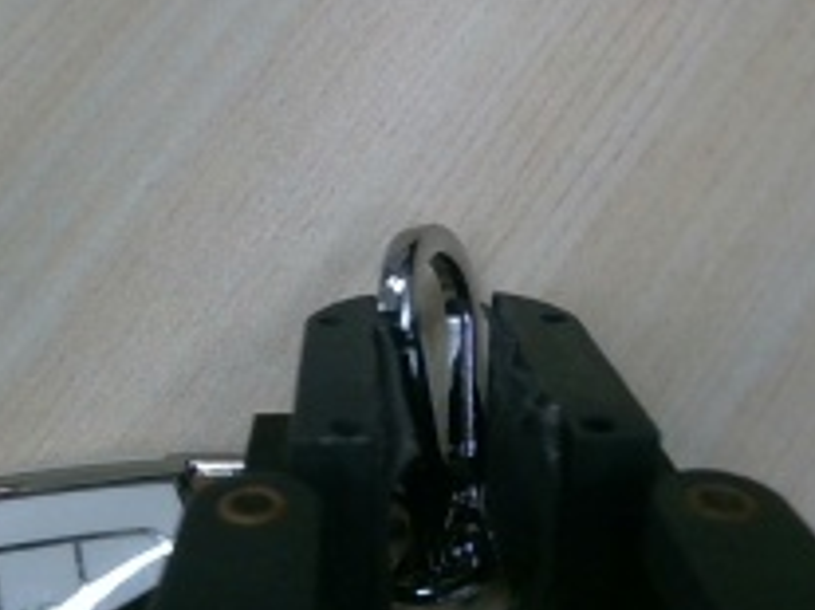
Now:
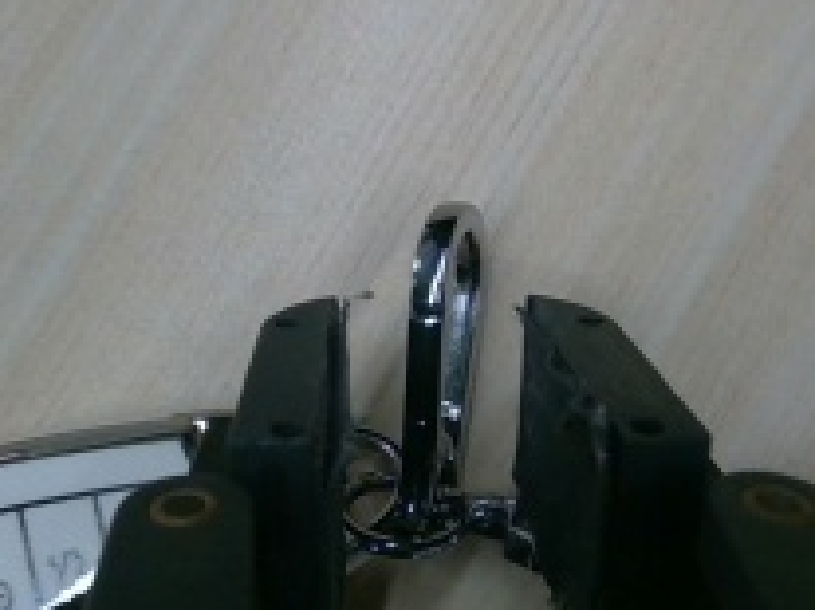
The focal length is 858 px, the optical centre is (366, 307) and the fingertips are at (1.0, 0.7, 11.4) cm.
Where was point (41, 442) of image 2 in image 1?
[29, 478]
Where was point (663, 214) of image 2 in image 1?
[713, 309]
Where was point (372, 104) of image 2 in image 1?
[411, 162]
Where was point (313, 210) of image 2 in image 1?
[338, 269]
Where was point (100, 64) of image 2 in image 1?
[123, 91]
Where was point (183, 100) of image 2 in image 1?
[209, 137]
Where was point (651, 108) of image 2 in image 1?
[708, 196]
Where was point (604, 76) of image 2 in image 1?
[660, 158]
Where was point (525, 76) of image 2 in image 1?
[577, 150]
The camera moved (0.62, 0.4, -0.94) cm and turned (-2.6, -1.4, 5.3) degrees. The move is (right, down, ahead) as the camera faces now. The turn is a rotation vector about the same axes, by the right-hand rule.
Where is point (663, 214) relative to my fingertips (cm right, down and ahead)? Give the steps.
In image 1: (713, 309)
Lens distortion: small
With the camera's turn undone = (713, 309) rotated by (2.6, 1.4, -5.3) degrees = (735, 236)
Parallax in x = 735 - 663 = 72 px
Pixels from centre = 735 - 366 = 369 px
Depth = (focal length * move right - pixels from centre * move ahead) / parallax = (858 * 0.62 - 369 * (-0.94)) / 72 = (531.96 - (-346.86)) / 72 = 878.82 / 72 = 12.2 cm
Right of the camera = (x - centre x) * depth / focal length = (663 - 366) * 12.2 / 858 = 4.2 cm
Down from the camera = (y - centre y) * depth / focal length = (214 - 307) * 12.2 / 858 = -1.3 cm
Offset = (right, down, depth) - fingertips = (4.2, -1.3, 12.2) - (1.0, 0.7, 11.4) = (3.2, -2.0, 0.8) cm
Is that point where the fingertips would close? maybe
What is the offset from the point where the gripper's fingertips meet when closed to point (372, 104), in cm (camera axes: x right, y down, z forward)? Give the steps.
In image 1: (411, 162)
Lens distortion: small
With the camera's turn undone = (411, 162) rotated by (2.6, 1.4, -5.3) degrees = (417, 117)
Parallax in x = 417 - 372 = 45 px
Pixels from centre = 417 - 366 = 51 px
Depth = (focal length * move right - pixels from centre * move ahead) / parallax = (858 * 0.62 - 51 * (-0.94)) / 45 = (531.96 - (-47.94)) / 45 = 579.9 / 45 = 12.9 cm
Right of the camera = (x - centre x) * depth / focal length = (372 - 366) * 12.9 / 858 = 0.1 cm
Down from the camera = (y - centre y) * depth / focal length = (104 - 307) * 12.9 / 858 = -3.1 cm
Offset = (right, down, depth) - fingertips = (0.1, -3.1, 12.9) - (1.0, 0.7, 11.4) = (-0.9, -3.8, 1.5) cm
Is that point where the fingertips would close? no
